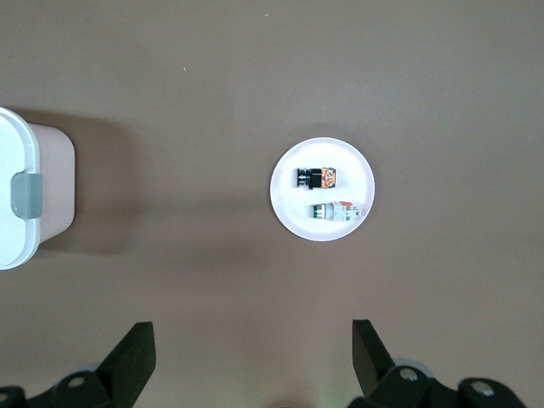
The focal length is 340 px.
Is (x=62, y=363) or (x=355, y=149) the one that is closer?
(x=355, y=149)

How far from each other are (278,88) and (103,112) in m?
0.316

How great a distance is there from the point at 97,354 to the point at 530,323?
2.810 ft

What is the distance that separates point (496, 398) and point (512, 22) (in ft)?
2.214

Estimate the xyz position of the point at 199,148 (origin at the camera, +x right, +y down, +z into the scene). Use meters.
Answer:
(-0.130, -0.101, 0.606)

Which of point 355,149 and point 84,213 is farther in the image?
point 84,213

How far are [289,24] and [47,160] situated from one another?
44.4 centimetres

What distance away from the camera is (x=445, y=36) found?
0.560 metres

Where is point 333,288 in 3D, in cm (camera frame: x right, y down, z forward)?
(11.8, 16.1, 63.9)

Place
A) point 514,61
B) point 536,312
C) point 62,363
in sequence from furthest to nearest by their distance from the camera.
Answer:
point 62,363
point 536,312
point 514,61

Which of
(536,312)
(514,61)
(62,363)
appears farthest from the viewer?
(62,363)

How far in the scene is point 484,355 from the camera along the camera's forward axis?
25.57 inches

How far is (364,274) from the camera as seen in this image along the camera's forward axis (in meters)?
0.632

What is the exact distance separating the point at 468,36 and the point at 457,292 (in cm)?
45.8

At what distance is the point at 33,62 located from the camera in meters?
0.593

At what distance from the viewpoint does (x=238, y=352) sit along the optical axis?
667mm

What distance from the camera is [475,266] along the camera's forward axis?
0.622 metres

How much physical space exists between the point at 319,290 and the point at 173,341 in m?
0.308

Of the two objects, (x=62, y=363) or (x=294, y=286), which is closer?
(x=294, y=286)

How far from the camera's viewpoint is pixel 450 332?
0.644 m

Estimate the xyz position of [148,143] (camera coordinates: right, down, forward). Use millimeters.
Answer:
(-223, -109, 608)

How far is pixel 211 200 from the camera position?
621mm

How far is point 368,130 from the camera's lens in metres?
0.590
